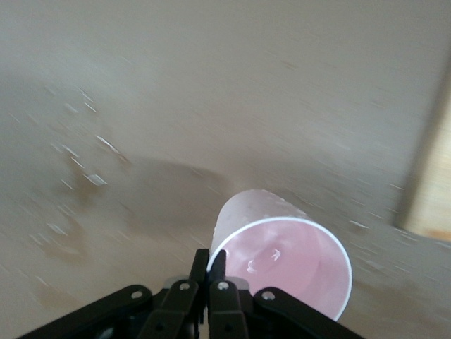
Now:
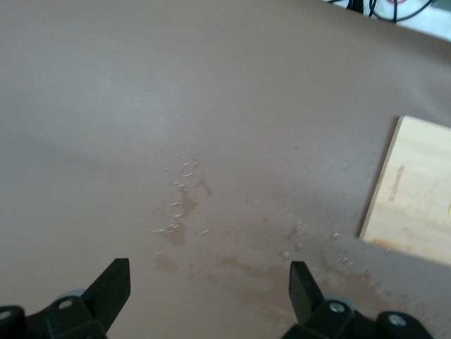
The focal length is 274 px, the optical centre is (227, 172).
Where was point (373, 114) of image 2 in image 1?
out of view
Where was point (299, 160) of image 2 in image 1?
[294, 88]
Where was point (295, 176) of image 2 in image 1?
[288, 120]
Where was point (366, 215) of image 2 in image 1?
[414, 185]
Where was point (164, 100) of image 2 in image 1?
out of view
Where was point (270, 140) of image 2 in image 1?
[236, 48]
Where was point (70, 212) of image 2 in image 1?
out of view
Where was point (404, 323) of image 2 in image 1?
on the gripper
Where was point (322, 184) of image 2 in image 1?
[337, 133]
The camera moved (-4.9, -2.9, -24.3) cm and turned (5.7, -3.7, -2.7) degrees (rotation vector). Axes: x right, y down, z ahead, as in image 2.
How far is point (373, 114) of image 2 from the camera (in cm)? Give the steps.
Match in image 1: out of view, so can't triangulate
Depth ~ 50.3 cm
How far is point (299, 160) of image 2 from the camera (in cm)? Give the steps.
Match in image 1: (294, 88)
Lens distortion: small
With the camera's turn undone = (294, 88) rotated by (-5.7, 3.7, 2.7) degrees = (314, 119)
Parallax in y = 119 - 160 = -41 px
Pixels from centre = 119 - 172 = -53 px
Depth = (focal length * move down - pixels from centre * move ahead) / parallax = (274 * (-2.9) - (-53) * (-24.3)) / (-41) = (-794.6 - 1287.9) / (-41) = -2082.5 / (-41) = 50.8 cm
